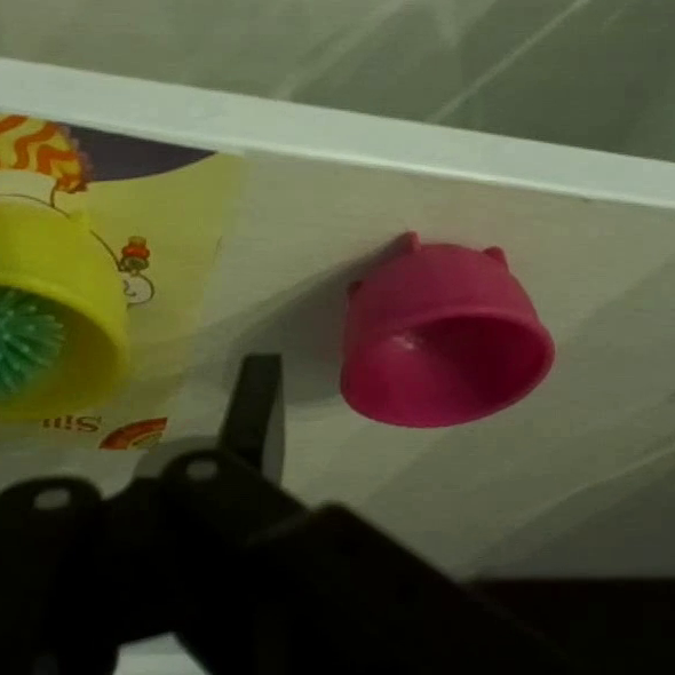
State whether the yellow bowl at (1, 241) lies to the right or left of the smooth pink bowl at (449, 344) as seen in the image.
(A) right
(B) left
Answer:
B
Is the smooth pink bowl at (449, 344) narrow enough relative to a 3.5 inches gripper opening?
(A) No
(B) Yes
Answer:
B
Image-space vertical direction needed to move the smooth pink bowl at (449, 344) onto the yellow bowl at (1, 241): up or down?
(A) up
(B) down
Answer:
A
